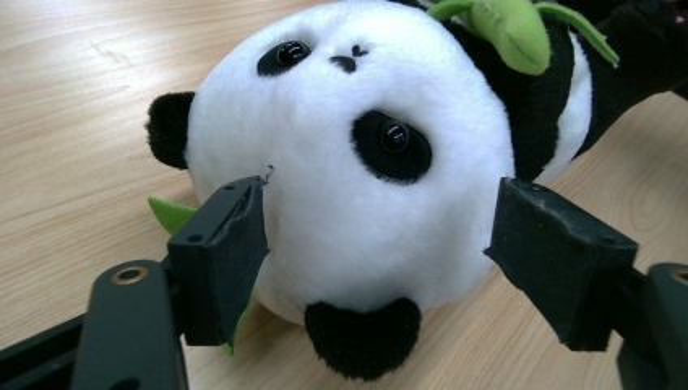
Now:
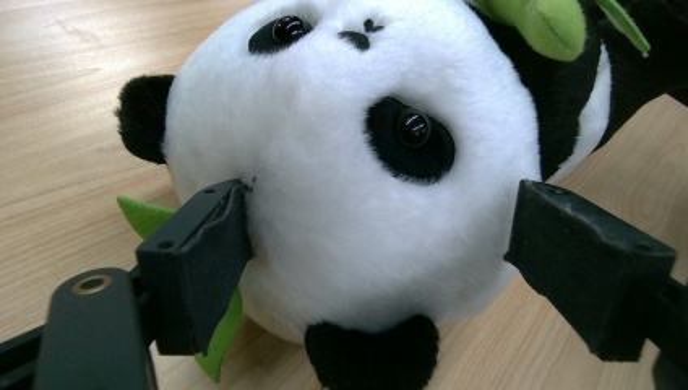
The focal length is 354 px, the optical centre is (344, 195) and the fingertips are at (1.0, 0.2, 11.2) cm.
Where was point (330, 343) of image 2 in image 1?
[324, 319]
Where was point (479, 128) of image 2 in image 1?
[452, 136]
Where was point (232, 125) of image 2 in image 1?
[243, 136]
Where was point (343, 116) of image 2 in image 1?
[332, 128]
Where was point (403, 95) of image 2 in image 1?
[385, 108]
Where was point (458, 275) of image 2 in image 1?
[435, 262]
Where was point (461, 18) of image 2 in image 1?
[437, 41]
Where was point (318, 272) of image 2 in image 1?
[317, 259]
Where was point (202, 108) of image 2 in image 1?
[218, 121]
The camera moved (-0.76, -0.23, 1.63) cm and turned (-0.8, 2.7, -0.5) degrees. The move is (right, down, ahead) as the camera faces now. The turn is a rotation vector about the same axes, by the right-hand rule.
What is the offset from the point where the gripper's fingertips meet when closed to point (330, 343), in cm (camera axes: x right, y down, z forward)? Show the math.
In image 1: (324, 319)
Lens distortion: small
Without the rotation = (324, 319) rotated by (0.8, -2.7, 0.5) degrees = (306, 314)
Disparity in y = 314 − 343 = -29 px
Pixels from centre = 314 − 195 = 119 px
Depth = (focal length × move down − pixels from centre × move ahead) / disparity = (354 × (-0.23) − 119 × 1.63) / (-29) = (-81.42 − 193.97) / (-29) = -275.39 / (-29) = 9.5 cm
Right of the camera = (x − centre x) × depth / focal length = (330 − 344) × 9.5 / 354 = -0.4 cm
Down from the camera = (y − centre y) × depth / focal length = (343 − 195) × 9.5 / 354 = 4.0 cm
Offset = (right, down, depth) − fingertips = (-0.4, 4.0, 9.5) − (1.0, 0.2, 11.2) = (-1.4, 3.8, -1.7) cm
Between the fingers? no
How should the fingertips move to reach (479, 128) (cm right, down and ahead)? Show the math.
In image 1: (452, 136)
Lens distortion: small
Without the rotation = (452, 136) rotated by (0.8, -2.7, 0.5) degrees = (435, 133)
Disparity in x = 435 − 479 = -44 px
Pixels from centre = 435 − 344 = 91 px
Depth = (focal length × move right − pixels from centre × move ahead) / disparity = (354 × (-0.76) − 91 × 1.63) / (-44) = (-269.04 − 148.33) / (-44) = -417.37 / (-44) = 9.5 cm
Right of the camera = (x − centre x) × depth / focal length = (479 − 344) × 9.5 / 354 = 3.6 cm
Down from the camera = (y − centre y) × depth / focal length = (128 − 195) × 9.5 / 354 = -1.8 cm
Offset = (right, down, depth) − fingertips = (3.6, -1.8, 9.5) − (1.0, 0.2, 11.2) = (2.6, -2.0, -1.7) cm
Between the fingers? no
